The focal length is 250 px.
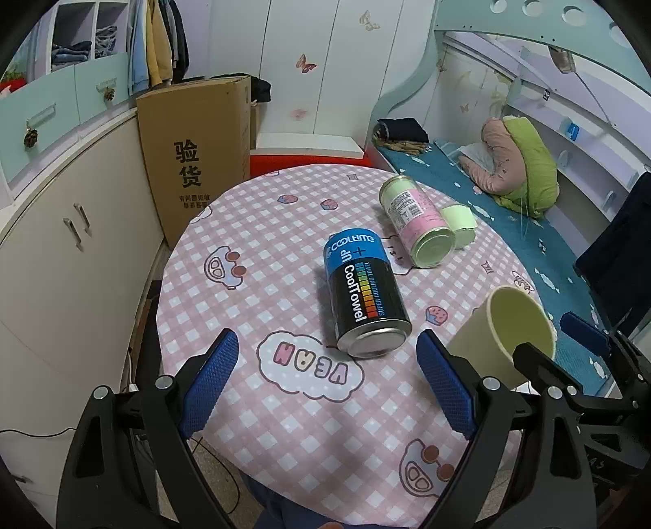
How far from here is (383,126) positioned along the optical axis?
1.37m

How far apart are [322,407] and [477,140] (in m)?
2.27

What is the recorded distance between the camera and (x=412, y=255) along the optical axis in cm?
29.6

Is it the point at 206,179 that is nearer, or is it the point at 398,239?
the point at 398,239

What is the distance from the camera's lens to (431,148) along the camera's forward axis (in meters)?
1.60

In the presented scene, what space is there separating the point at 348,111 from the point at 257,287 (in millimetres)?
1609

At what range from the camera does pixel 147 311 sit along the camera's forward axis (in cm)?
91.7

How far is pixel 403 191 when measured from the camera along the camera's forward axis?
33.0cm

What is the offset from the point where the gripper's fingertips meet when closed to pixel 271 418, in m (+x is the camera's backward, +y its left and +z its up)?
(-0.042, 0.043, -0.089)

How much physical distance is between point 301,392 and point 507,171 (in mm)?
1546

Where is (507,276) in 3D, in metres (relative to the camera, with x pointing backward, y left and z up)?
(-0.335, -0.299, -0.018)

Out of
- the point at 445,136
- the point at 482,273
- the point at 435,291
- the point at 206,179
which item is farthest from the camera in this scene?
the point at 445,136

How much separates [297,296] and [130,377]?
3.089 ft

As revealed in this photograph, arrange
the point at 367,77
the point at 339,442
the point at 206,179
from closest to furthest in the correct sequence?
the point at 339,442 < the point at 206,179 < the point at 367,77

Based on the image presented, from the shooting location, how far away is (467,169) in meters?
1.37

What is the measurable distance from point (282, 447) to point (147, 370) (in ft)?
3.11

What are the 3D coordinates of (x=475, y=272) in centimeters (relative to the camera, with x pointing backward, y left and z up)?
(-32.9, -22.4, -1.0)

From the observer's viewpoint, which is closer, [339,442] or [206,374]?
[206,374]

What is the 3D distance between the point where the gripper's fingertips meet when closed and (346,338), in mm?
67

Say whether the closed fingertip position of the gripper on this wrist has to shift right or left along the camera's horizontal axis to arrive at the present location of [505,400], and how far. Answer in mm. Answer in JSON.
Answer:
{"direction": "right", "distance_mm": 58}

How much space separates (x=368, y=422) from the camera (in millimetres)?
180

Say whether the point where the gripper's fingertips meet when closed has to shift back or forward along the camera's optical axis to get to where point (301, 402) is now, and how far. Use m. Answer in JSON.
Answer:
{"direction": "forward", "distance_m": 0.056}

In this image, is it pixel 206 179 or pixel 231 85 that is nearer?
pixel 231 85

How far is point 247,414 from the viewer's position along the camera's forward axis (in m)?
0.17

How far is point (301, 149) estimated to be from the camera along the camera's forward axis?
133.2 cm

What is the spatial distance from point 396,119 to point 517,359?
5.529ft

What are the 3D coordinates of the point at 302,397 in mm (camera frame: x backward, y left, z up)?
(-190, 19, -111)
